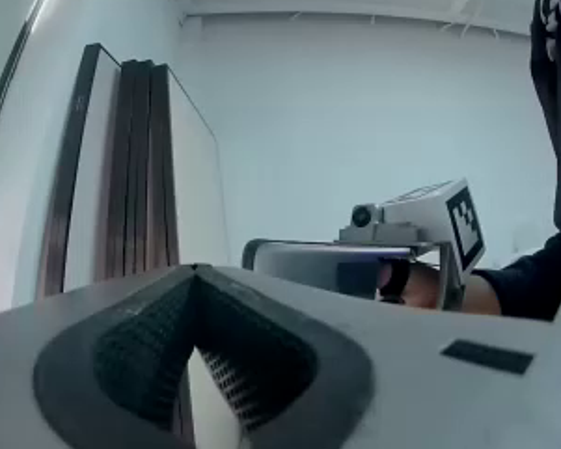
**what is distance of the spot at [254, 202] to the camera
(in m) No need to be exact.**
1.64

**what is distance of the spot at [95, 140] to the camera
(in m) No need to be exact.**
0.71

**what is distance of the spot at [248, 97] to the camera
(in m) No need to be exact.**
1.66

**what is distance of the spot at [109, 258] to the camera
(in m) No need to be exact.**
0.75

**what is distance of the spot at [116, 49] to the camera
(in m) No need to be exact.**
0.84

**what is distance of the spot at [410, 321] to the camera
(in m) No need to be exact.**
0.08

